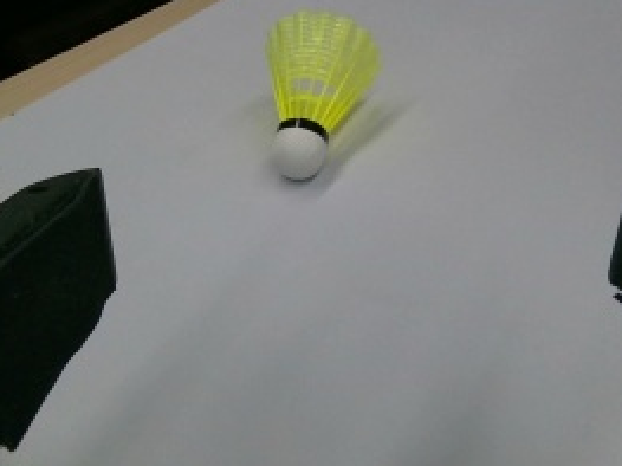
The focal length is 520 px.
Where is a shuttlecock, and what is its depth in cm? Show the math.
Position in the image: (318, 88)
Endpoints: (272, 141), (344, 16)
Size in the image = √((344 − 272)² + (141 − 16)²) = 144 px
Actual size ≈ 7.5 cm
Distance from the camera = focal length × actual size / size in the image = 520 × 7.5 / 144 = 27.1 cm
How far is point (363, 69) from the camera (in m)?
0.271
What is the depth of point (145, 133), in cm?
29.9
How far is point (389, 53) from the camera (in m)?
0.354
